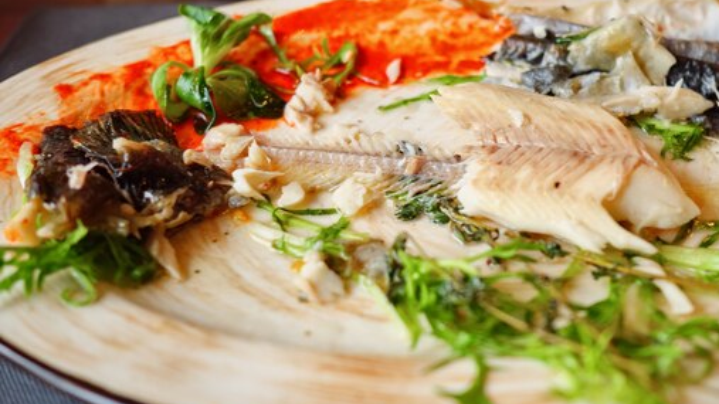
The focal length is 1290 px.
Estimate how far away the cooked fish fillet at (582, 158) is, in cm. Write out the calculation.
Edge pixels: (448, 141), (698, 206)
Actual span ≈ 6.7 cm
Apparent span = √((698 − 448)² + (206 − 141)²) = 258 px
Depth = focal length × actual span / apparent span = 1290 × 6.7 / 258 = 33.5 cm
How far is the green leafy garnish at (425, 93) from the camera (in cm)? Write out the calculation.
Edge pixels: (384, 111), (481, 74)
Actual span ≈ 3.2 cm
Apparent span = √((481 − 384)² + (111 − 74)²) = 104 px
Depth = focal length × actual span / apparent span = 1290 × 3.2 / 104 = 39.7 cm
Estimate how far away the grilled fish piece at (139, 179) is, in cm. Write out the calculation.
Edge pixels: (26, 183), (230, 183)
Actual span ≈ 5.4 cm
Apparent span = 230 − 26 = 204 px
Depth = focal length × actual span / apparent span = 1290 × 5.4 / 204 = 34.1 cm
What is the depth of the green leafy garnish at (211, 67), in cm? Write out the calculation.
Edge pixels: (152, 95), (280, 96)
Actual span ≈ 3.9 cm
Apparent span = √((280 − 152)² + (96 − 95)²) = 128 px
Depth = focal length × actual span / apparent span = 1290 × 3.9 / 128 = 39.3 cm
